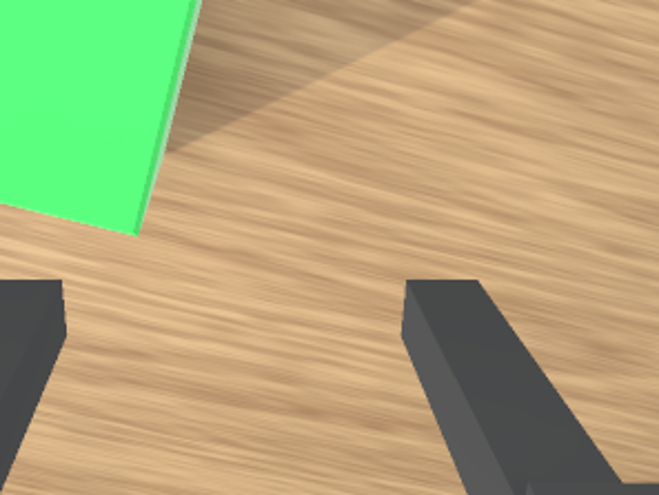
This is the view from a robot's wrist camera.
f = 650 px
closest between the spot at x=522, y=211 and the cube at x=38, y=67: The cube at x=38, y=67
closest between the spot at x=38, y=460 and the spot at x=482, y=129: The spot at x=482, y=129
closest between the spot at x=127, y=245 and the spot at x=597, y=311: The spot at x=127, y=245
closest between the spot at x=54, y=147 and the spot at x=156, y=211: The spot at x=54, y=147
real distance the cube at x=38, y=67 to the spot at x=54, y=147: 18 mm
